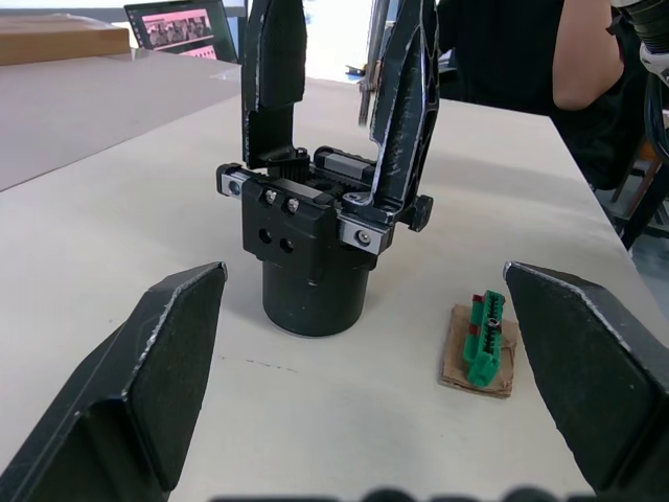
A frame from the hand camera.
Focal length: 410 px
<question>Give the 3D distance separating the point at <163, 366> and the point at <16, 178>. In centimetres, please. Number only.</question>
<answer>27.5</answer>
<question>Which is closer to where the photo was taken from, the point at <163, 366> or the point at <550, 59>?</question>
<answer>point at <163, 366></answer>
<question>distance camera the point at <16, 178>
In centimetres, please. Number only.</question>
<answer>26.4</answer>
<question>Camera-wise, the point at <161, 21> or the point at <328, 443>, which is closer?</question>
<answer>point at <328, 443></answer>
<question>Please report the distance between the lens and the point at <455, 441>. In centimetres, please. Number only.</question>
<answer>14.7</answer>
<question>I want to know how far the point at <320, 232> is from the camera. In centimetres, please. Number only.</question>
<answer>13.6</answer>
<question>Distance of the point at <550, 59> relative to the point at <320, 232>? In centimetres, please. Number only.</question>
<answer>87.7</answer>
